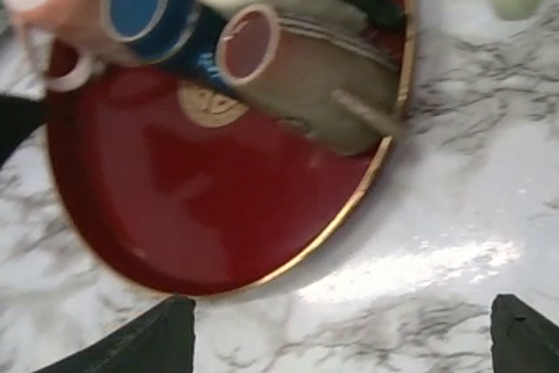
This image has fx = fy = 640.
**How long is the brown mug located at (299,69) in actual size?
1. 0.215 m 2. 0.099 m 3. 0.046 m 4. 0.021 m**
2

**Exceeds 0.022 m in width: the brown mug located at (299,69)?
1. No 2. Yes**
2

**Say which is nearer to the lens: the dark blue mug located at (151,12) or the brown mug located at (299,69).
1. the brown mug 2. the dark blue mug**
1

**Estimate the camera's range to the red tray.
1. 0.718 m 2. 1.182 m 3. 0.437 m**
3

